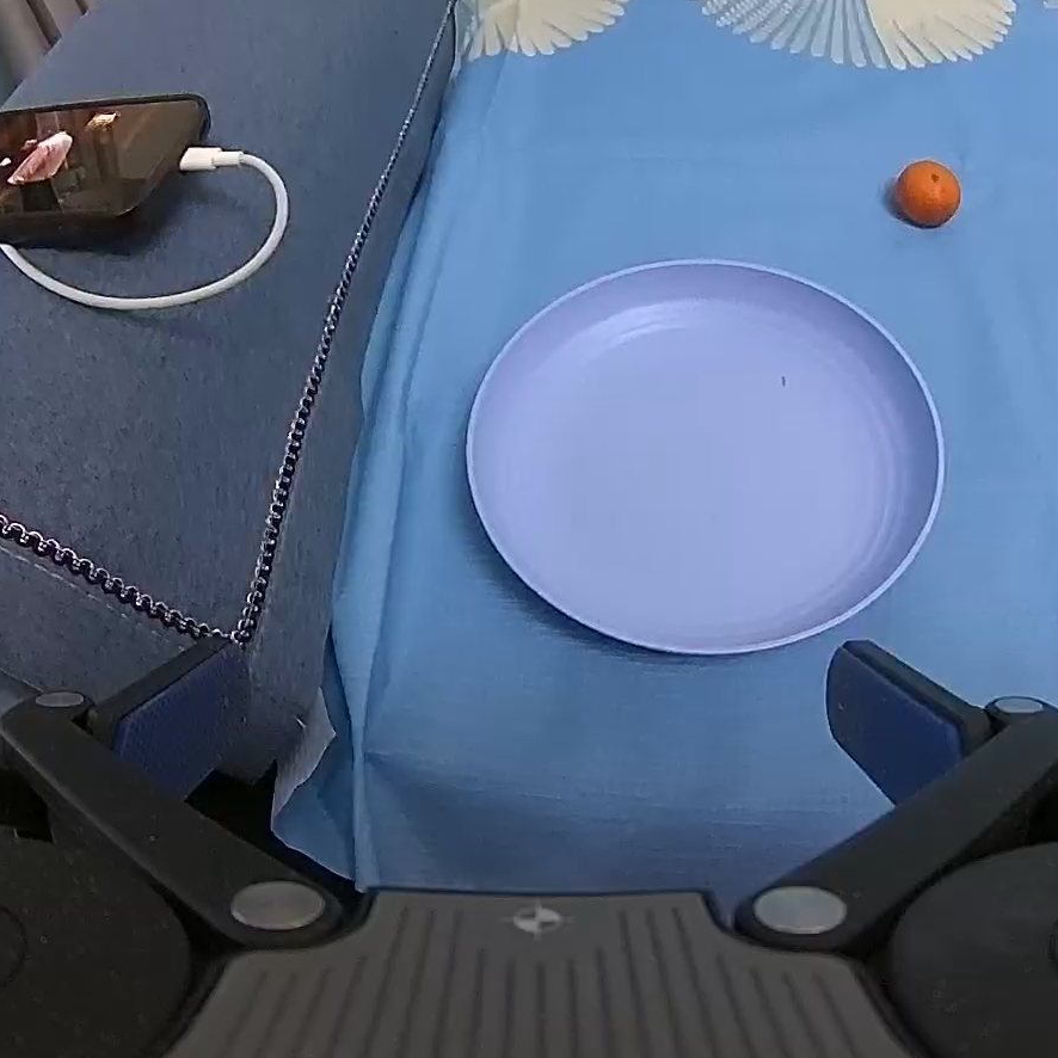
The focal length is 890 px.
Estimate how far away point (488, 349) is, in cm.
43.6
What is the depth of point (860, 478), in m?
0.371
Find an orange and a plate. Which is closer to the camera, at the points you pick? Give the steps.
Orange: pixel (926, 186), depth ≈ 45.8 cm
Plate: pixel (706, 456), depth ≈ 38.9 cm
Comparison: 38.9 < 45.8
Closer to the camera: plate
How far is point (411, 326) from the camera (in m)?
0.441
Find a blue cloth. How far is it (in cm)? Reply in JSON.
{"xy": [508, 748], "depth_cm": 32.2}
